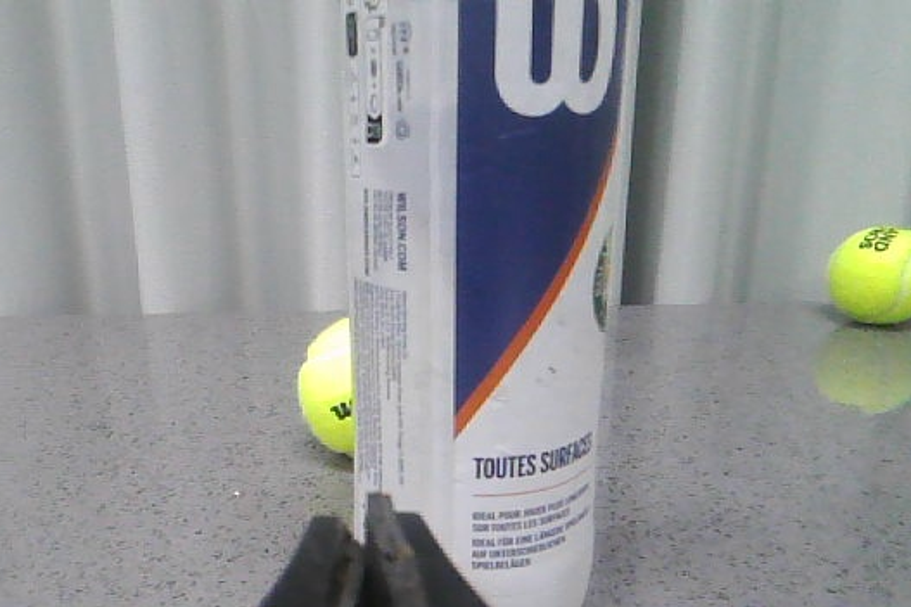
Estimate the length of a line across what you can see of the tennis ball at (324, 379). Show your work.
Physical size ~ 5.5 cm
Endpoints: (322, 330), (328, 449)
Size in the image = sqrt((328 - 322)**2 + (449 - 330)**2) = 119 px
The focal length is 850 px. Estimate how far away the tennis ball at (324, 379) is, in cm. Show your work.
Depth = focal length * physical size / size in the image = 850 * 5.5 / 119 = 39.3 cm
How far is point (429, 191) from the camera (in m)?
0.20
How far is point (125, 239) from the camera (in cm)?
66.2
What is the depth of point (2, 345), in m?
0.60
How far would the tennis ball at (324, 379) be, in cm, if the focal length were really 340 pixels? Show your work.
Depth = focal length * physical size / size in the image = 340 * 5.5 / 119 = 15.7 cm
